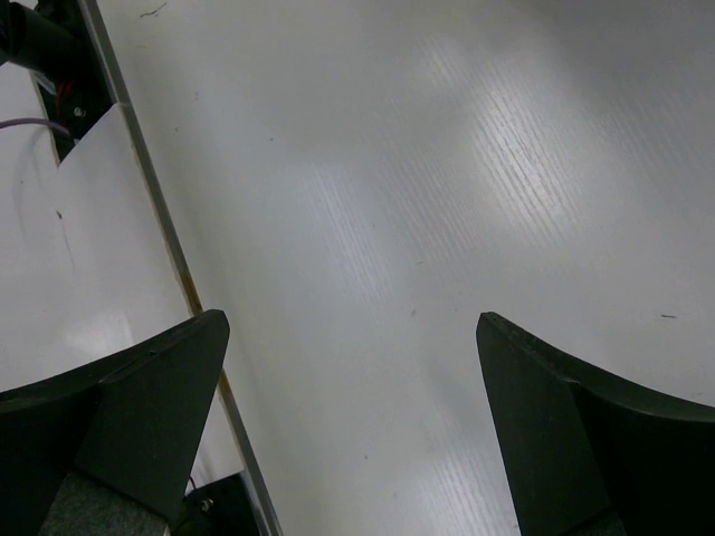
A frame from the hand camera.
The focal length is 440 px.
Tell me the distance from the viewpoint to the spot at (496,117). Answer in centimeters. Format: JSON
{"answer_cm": 30.6}
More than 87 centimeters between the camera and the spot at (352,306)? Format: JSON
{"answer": false}
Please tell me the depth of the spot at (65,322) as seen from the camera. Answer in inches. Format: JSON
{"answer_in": 20.2}
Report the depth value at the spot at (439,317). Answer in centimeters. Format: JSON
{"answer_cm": 32.0}
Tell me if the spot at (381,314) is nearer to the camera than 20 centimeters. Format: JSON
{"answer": false}
